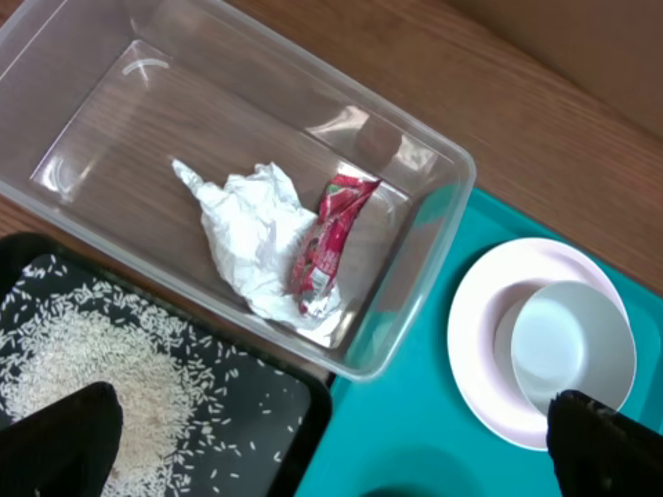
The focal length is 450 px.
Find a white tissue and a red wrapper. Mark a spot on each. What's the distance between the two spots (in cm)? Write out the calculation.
White tissue: pixel (257, 221), depth ~ 34.6 cm
Red wrapper: pixel (350, 191), depth ~ 39.6 cm
Difference in the image plane ~ 7.9 cm
Depth difference = 39.6 - 34.6 = 5.0 cm
Straight-line distance = sqrt(difference in the image plane**2 + depth difference**2) = sqrt(7.9**2 + 5.0**2) = 9.3 cm
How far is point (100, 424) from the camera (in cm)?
8.8
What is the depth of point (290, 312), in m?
0.36
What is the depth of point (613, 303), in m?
0.40
